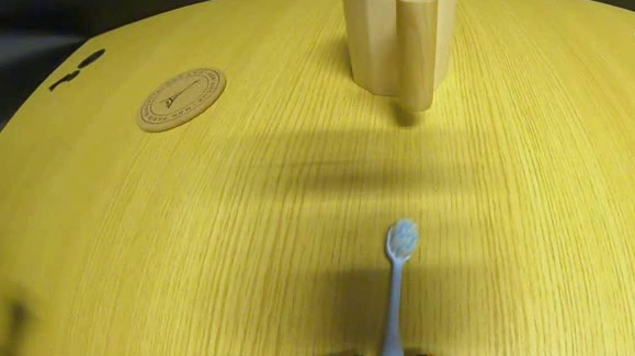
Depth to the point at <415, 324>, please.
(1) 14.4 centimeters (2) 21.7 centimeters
(1)
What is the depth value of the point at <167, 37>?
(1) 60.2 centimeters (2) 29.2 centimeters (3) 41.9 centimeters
(3)
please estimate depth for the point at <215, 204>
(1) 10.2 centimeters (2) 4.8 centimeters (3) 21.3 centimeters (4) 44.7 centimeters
(3)
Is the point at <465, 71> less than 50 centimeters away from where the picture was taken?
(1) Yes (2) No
(1)
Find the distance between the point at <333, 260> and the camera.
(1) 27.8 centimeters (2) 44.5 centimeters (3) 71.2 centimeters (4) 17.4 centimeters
(4)
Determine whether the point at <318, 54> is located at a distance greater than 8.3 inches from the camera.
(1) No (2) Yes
(2)
